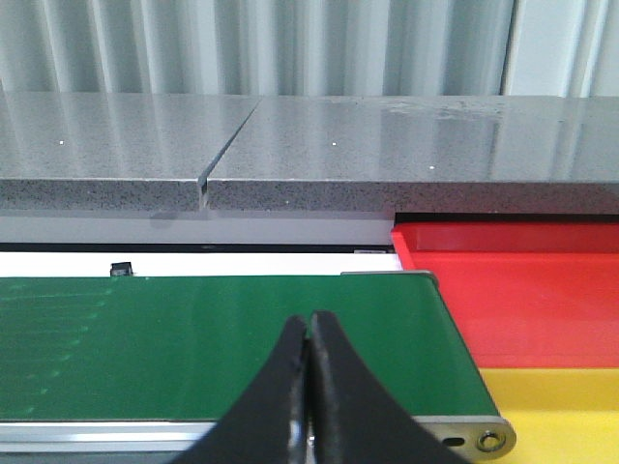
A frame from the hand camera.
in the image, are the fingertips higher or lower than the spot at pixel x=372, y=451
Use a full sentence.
In the image, the fingertips appear higher than the spot at pixel x=372, y=451.
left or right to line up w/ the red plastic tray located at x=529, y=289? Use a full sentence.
To bring the tool in line with the red plastic tray located at x=529, y=289, nudge it right.
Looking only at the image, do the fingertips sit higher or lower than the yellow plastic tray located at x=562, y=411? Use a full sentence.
In the image, the fingertips appear higher than the yellow plastic tray located at x=562, y=411.
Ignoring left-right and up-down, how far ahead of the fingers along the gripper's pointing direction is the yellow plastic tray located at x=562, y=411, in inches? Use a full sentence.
The axial distance from the jaws to the yellow plastic tray located at x=562, y=411 is 7 in.
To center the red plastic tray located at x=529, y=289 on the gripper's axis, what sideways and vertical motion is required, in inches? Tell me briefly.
It's 9 in right and 7 in down.
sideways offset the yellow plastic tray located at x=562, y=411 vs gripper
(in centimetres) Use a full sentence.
The lateral shift required before the jaws line up with the yellow plastic tray located at x=562, y=411 is 17 cm right.
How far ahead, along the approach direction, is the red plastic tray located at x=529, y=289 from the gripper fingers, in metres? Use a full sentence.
Moving straight along its axis, the tool tip reaches the level of the red plastic tray located at x=529, y=289 after 0.34 m.
